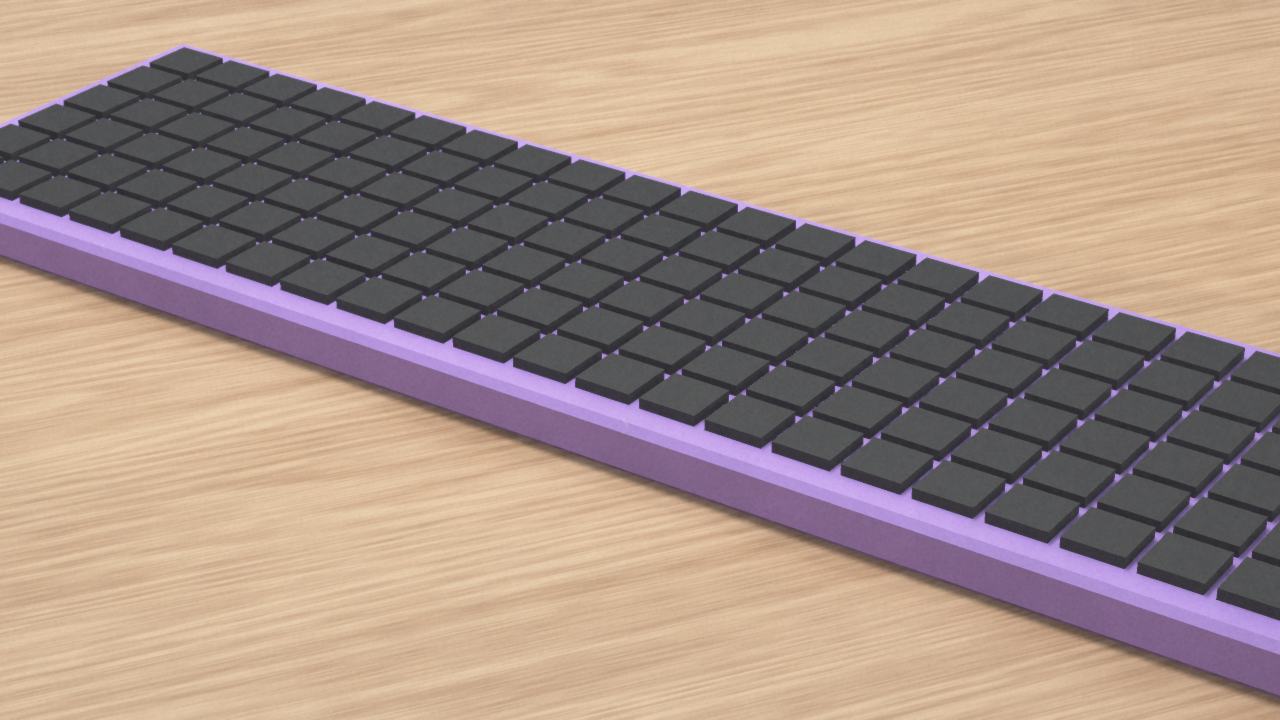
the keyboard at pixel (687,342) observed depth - 28.5 inches.
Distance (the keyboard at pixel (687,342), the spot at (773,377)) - 1.1 inches.
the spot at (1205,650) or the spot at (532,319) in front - The spot at (1205,650).
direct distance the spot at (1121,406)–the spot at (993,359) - 1.5 inches.
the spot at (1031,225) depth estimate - 32.7 inches.
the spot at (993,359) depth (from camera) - 28.3 inches.
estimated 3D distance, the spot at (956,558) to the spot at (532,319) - 5.6 inches.
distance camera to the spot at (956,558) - 25.5 inches.
